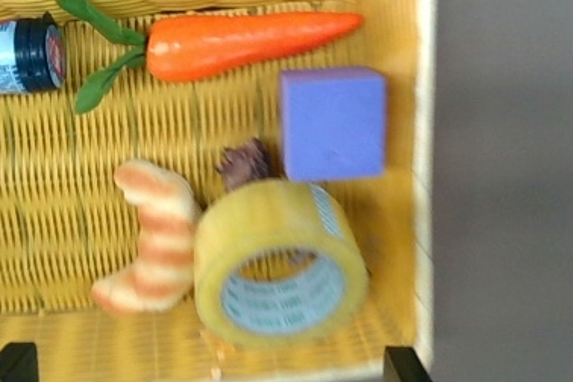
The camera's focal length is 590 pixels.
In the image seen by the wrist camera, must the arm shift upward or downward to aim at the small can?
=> Up.
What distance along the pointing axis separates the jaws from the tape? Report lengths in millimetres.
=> Approx. 270 millimetres.
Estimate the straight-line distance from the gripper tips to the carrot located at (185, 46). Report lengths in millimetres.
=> Approx. 243 millimetres.
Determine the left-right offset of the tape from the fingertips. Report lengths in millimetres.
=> 32 millimetres to the right.
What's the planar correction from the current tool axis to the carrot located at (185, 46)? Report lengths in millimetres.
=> 31 millimetres to the left, 98 millimetres up.
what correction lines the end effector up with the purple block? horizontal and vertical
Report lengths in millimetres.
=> 60 millimetres to the right, 61 millimetres up.
